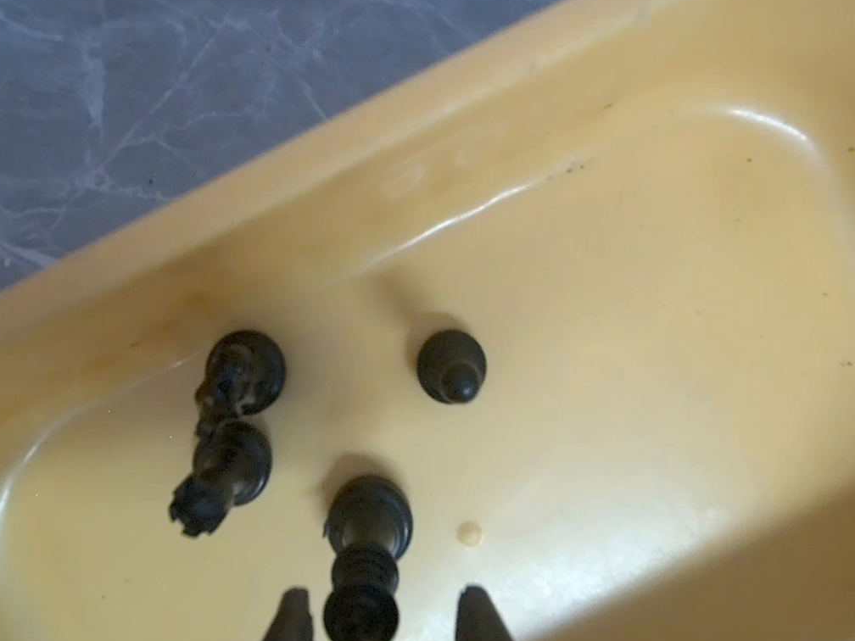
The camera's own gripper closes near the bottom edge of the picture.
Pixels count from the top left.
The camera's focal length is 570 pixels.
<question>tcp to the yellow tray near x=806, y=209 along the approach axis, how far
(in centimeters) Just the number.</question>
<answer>6.1</answer>
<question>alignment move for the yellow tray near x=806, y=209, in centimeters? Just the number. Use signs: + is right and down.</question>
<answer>[9.6, -4.6]</answer>
